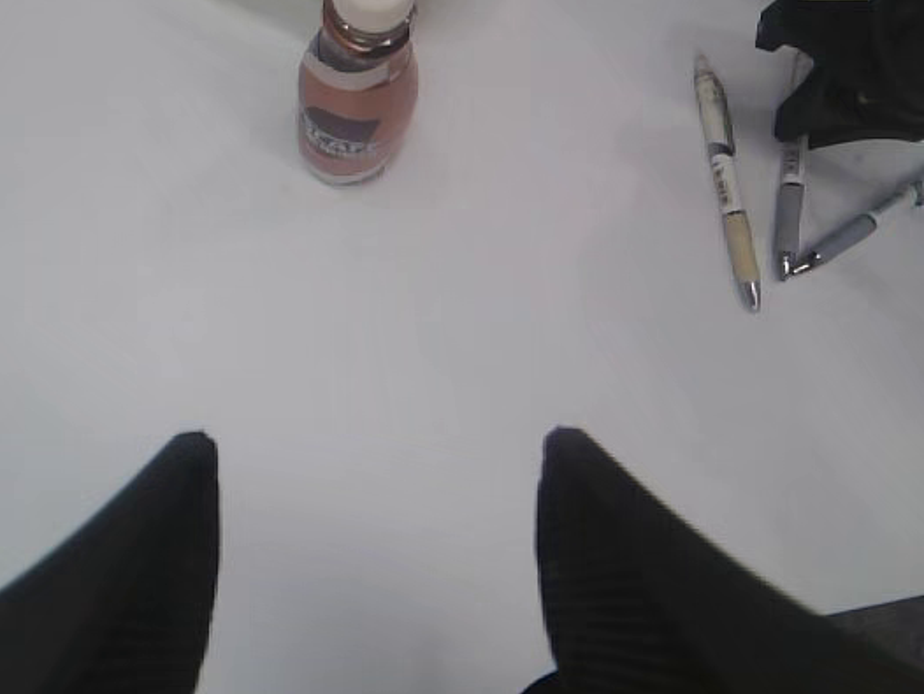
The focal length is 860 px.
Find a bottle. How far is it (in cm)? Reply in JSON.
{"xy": [359, 65], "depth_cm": 35.4}
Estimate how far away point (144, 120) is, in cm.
47.2
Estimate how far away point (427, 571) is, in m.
0.429
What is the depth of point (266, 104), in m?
0.479
